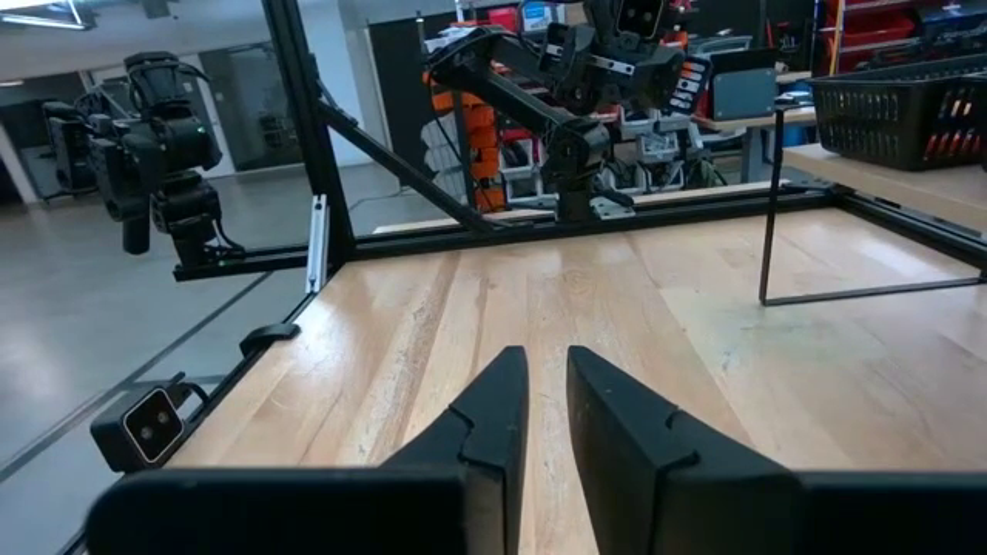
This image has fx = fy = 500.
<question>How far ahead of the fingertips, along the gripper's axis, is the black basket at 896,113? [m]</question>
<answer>0.215m</answer>
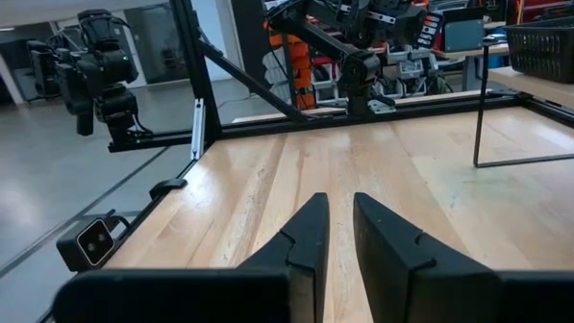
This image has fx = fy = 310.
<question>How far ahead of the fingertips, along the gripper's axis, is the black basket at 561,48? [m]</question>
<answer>0.212m</answer>
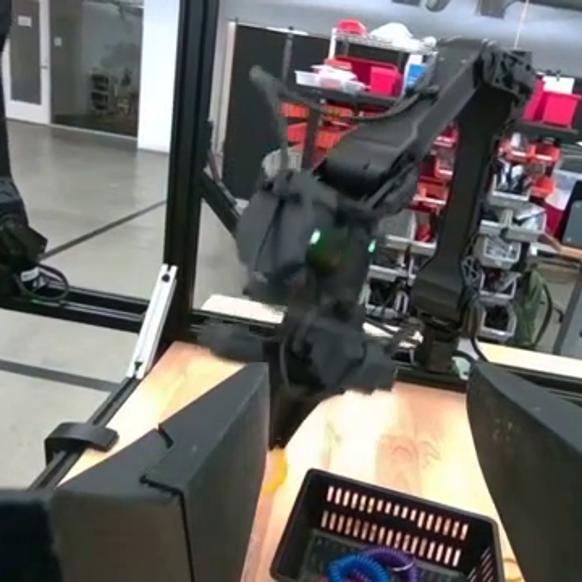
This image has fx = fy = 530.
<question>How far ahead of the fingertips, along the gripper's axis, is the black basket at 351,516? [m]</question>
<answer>0.249m</answer>
